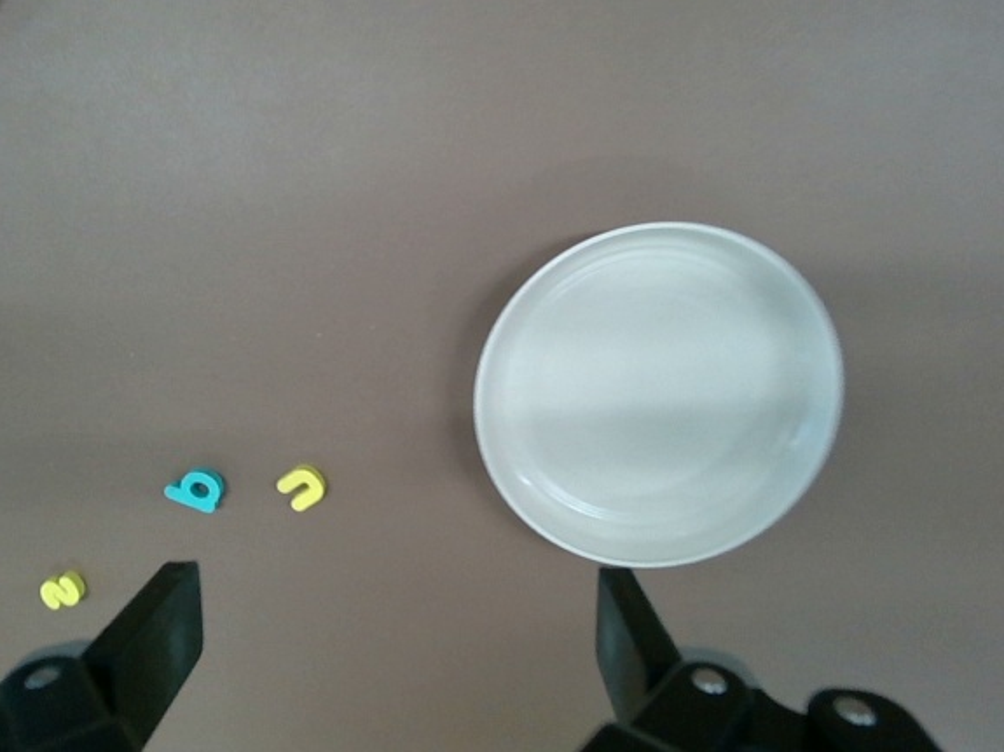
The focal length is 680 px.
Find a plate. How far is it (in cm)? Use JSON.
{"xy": [657, 407], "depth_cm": 39.2}
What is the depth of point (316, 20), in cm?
35.5
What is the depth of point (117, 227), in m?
0.383
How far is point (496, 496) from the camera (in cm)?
41.3
